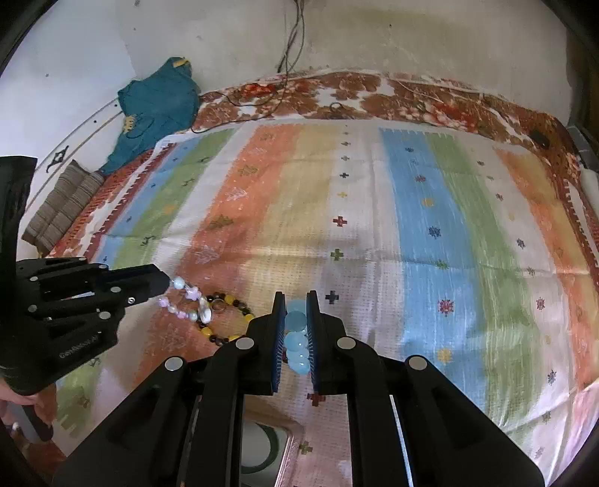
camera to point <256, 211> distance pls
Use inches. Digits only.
14.5
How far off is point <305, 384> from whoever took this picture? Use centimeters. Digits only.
20.7
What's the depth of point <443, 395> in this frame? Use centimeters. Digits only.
4.9
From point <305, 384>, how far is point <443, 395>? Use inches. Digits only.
7.5
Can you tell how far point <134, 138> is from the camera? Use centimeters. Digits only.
62.9
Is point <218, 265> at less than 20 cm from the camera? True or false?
false
